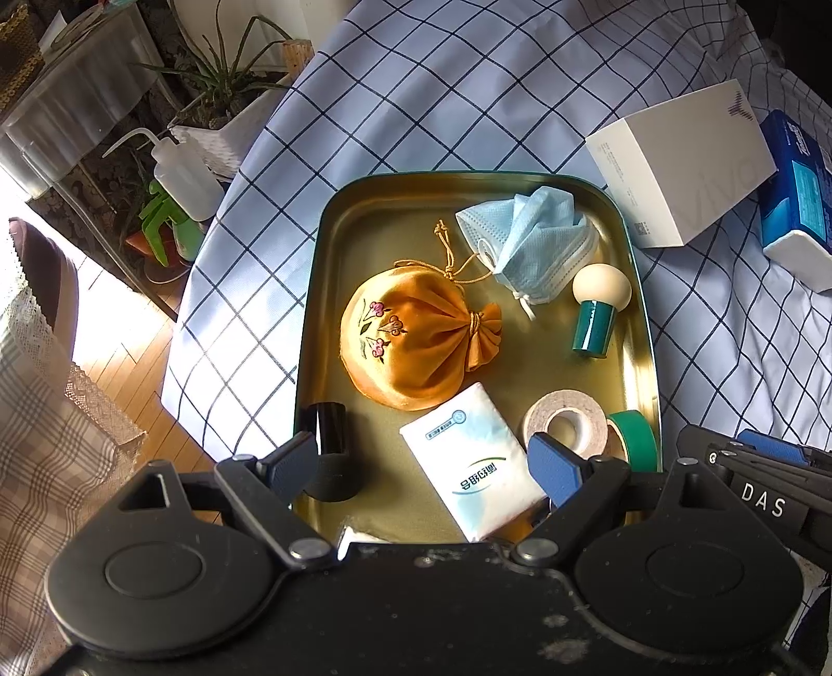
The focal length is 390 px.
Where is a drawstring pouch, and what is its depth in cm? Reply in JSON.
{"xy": [411, 338], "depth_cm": 19.6}
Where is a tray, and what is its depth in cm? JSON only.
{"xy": [642, 312], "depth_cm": 20.6}
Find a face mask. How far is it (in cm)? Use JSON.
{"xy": [531, 239], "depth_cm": 21.6}
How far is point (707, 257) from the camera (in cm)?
24.2
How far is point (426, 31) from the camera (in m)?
0.243
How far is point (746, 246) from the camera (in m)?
0.248
